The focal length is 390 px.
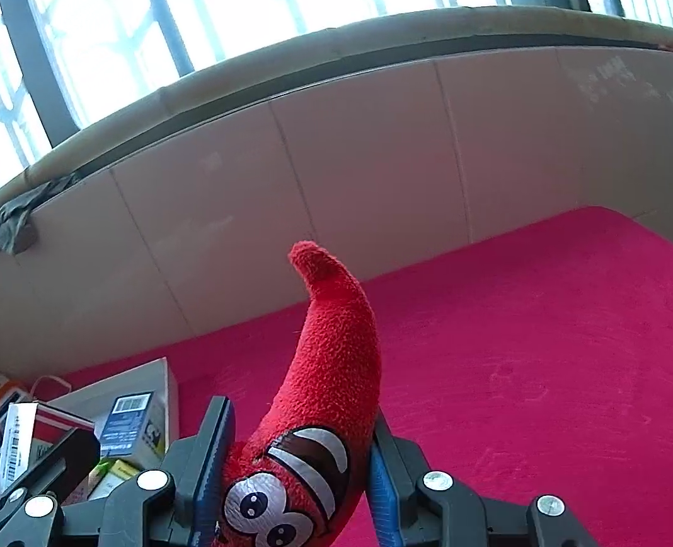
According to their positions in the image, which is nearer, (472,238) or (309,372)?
(309,372)

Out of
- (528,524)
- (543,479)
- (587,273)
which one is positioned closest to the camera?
(528,524)

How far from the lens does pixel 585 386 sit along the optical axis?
0.274m

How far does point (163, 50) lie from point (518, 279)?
58.6 cm

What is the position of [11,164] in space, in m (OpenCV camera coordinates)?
(-0.607, -0.229, 0.528)

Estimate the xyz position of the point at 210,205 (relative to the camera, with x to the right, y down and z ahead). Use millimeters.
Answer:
(-146, -82, 434)

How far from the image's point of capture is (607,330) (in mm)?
315

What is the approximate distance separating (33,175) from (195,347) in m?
0.328

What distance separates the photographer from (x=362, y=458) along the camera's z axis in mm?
91

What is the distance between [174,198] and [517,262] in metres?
0.424

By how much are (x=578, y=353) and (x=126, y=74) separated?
0.739 meters

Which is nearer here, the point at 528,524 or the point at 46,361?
the point at 528,524

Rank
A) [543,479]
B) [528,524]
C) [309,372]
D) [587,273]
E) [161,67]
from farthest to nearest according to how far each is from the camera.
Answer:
[161,67], [587,273], [543,479], [309,372], [528,524]

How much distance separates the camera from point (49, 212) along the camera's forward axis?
1.273 feet

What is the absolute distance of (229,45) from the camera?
54.7 centimetres

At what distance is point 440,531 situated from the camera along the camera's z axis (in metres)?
0.063

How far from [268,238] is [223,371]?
0.167m

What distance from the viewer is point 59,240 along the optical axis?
40.6 cm

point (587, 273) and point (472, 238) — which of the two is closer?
point (587, 273)

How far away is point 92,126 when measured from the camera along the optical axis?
39.1 cm

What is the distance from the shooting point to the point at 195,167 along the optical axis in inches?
16.17

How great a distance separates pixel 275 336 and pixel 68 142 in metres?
0.368

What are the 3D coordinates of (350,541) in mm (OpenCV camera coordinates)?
(15, 182, 222)
